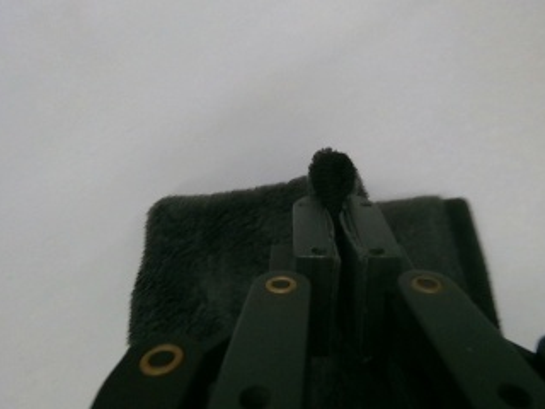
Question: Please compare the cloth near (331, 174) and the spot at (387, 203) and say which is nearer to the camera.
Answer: The cloth near (331, 174)

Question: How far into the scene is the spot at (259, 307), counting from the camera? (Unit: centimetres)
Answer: 6.7 centimetres

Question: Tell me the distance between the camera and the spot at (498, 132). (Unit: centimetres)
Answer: 17.0 centimetres

